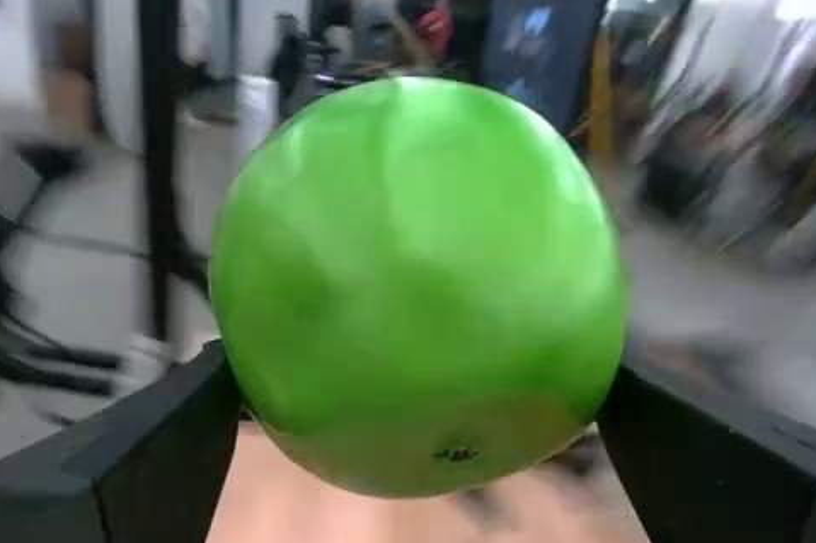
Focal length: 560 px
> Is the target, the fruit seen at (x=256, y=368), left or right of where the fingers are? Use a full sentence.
To line up with the fruit seen at (x=256, y=368), the gripper must shift left.
